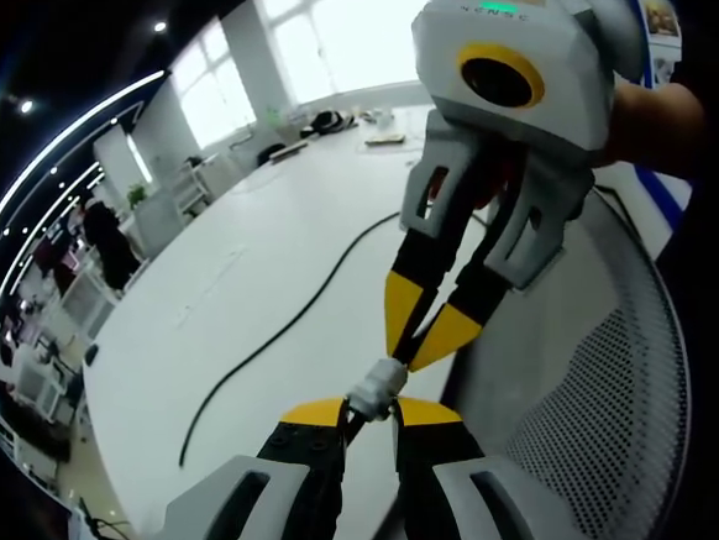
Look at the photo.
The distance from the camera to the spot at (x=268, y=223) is 73 centimetres.
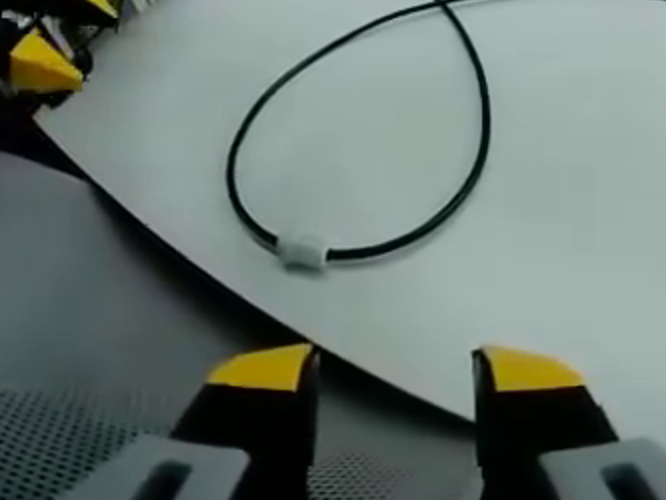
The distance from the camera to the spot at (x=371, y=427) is 21 centimetres.
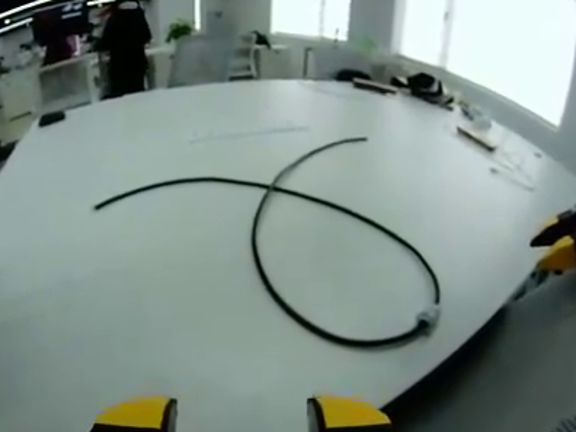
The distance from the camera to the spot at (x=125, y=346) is 23 centimetres.
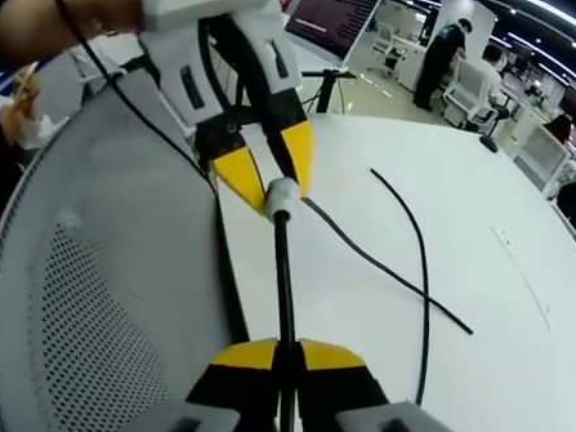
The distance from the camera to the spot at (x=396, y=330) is 31 centimetres.
